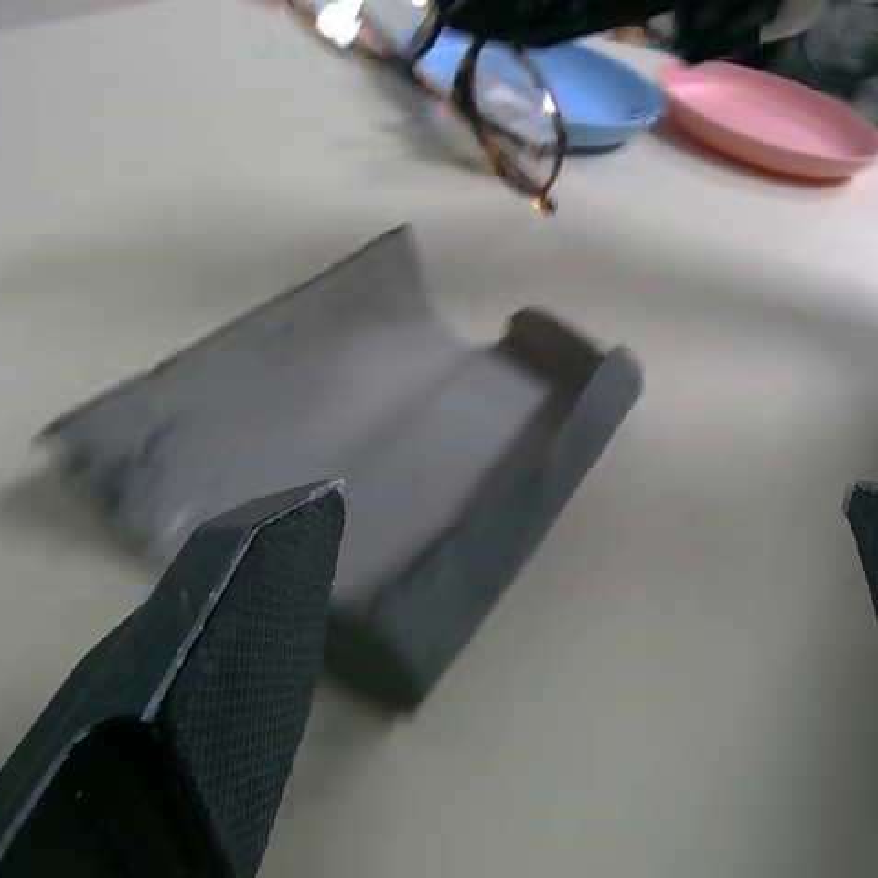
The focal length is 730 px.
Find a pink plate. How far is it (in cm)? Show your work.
Position in the image: (741, 101)
Opposite edges: (660, 82), (873, 159)
Span in the image = √((873 − 660)² + (159 − 82)²) = 226 px
Real span ≈ 18.8 cm
Depth = focal length × real span ÷ span in the image = 730 × 18.8 ÷ 226 = 60.7 cm
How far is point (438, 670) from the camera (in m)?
0.173
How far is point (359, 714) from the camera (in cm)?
17.3
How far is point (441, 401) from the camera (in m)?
0.262
